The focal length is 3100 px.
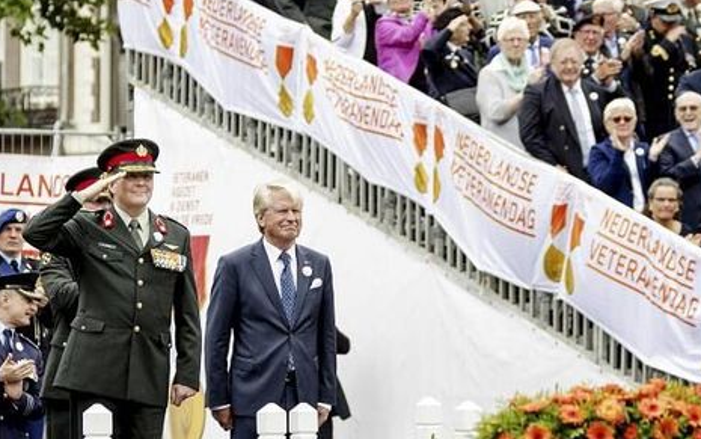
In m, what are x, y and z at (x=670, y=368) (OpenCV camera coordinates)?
(2.03, 0.95, 19.72)

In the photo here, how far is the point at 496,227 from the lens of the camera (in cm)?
2092

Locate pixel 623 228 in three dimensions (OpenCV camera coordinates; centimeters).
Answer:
(174, 6, 1985)

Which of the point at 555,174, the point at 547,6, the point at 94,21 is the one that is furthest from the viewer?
the point at 94,21

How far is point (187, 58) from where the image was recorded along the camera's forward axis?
81.8ft

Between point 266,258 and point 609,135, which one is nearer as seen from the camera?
point 266,258

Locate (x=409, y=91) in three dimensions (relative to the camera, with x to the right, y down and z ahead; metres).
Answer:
(0.41, -0.89, 21.67)

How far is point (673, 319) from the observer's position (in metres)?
19.7

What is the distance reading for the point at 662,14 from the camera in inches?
916

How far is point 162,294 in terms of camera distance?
15.4 metres

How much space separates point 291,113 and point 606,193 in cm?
305

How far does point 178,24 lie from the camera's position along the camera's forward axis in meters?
25.2

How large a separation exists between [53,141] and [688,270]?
342 inches

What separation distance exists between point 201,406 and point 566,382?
9.70 ft

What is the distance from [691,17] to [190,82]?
4102 mm

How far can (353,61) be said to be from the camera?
2235 cm

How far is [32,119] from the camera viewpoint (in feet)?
220

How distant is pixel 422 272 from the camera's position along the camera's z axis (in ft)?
71.1

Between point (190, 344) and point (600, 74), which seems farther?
point (600, 74)

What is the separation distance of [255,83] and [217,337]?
7.25 metres

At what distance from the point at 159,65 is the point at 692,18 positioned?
4608 mm

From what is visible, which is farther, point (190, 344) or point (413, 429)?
point (413, 429)

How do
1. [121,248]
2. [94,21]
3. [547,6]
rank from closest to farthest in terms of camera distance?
[121,248]
[547,6]
[94,21]
